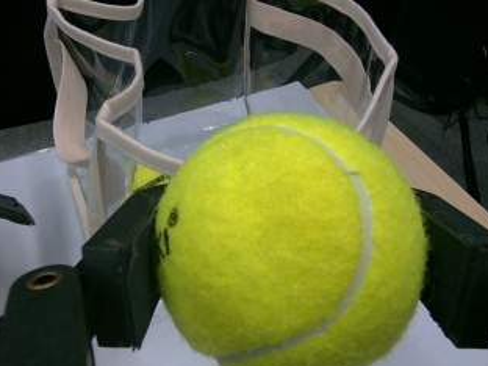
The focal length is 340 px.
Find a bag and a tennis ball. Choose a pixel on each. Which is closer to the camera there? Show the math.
Bag: at (169, 66), depth: about 38.7 cm
Tennis ball: at (288, 226), depth: about 6.2 cm
Compare the depths: 6.2 < 38.7
Closer to the camera: tennis ball
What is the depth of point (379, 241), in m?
0.062
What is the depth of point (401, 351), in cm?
30.1
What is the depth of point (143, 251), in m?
0.073
